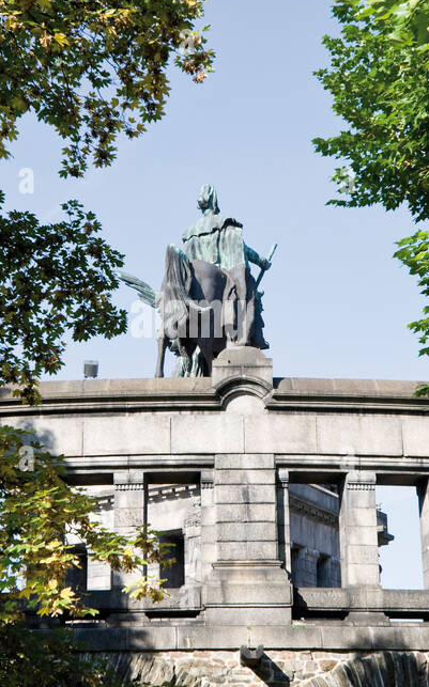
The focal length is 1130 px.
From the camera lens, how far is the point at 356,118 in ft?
51.7

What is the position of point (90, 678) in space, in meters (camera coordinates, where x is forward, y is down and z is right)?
(9.35, 2.80, -1.04)

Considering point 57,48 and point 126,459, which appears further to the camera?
point 126,459

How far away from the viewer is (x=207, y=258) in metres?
22.8

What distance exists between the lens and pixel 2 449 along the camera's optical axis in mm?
8790

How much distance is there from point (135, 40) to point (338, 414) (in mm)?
10107

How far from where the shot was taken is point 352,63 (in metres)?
15.9

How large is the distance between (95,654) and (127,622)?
0.70 metres

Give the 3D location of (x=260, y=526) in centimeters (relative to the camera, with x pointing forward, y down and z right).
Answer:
(1775, 288, 72)

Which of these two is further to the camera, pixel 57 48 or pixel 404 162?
pixel 404 162

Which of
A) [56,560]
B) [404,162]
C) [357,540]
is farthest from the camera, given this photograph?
[357,540]

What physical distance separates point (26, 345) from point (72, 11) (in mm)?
3109

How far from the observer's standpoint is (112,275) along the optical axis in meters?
11.0

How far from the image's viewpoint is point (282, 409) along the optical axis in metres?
18.7

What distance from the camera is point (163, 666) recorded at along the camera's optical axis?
16548 mm

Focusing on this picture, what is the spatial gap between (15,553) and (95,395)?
10.8m

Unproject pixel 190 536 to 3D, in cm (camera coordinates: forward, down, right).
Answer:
(2256, 388, -47)

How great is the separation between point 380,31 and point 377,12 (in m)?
7.30

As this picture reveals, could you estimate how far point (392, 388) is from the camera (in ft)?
62.4

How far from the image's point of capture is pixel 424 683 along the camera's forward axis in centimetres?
1680

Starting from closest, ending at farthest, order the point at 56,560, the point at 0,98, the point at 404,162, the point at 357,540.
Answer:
1. the point at 56,560
2. the point at 0,98
3. the point at 404,162
4. the point at 357,540

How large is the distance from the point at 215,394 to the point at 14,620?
1052 cm

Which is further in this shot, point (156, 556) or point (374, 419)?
point (374, 419)
